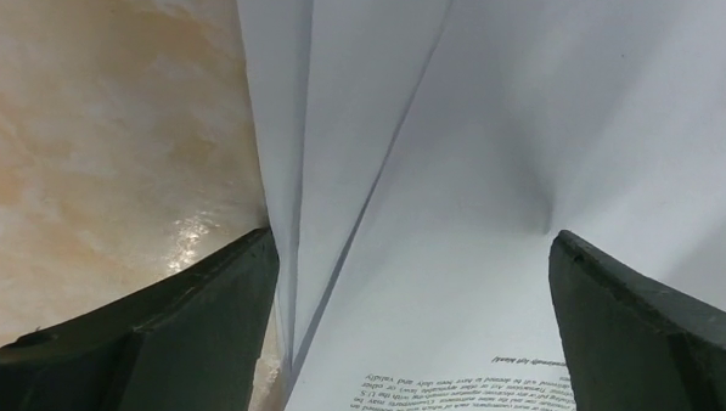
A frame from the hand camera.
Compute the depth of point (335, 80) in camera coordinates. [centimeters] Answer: 12.1 centimeters
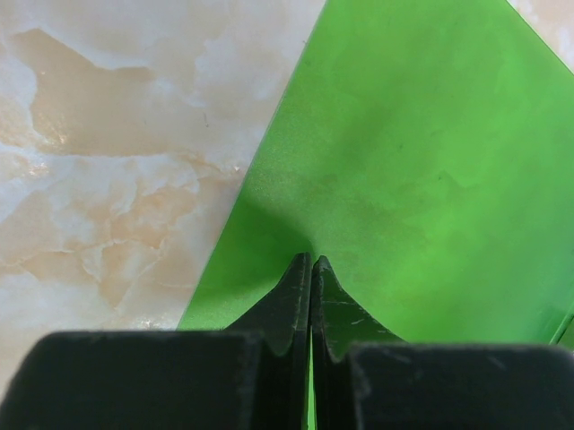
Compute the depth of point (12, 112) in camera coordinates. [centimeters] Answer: 10.1 centimeters
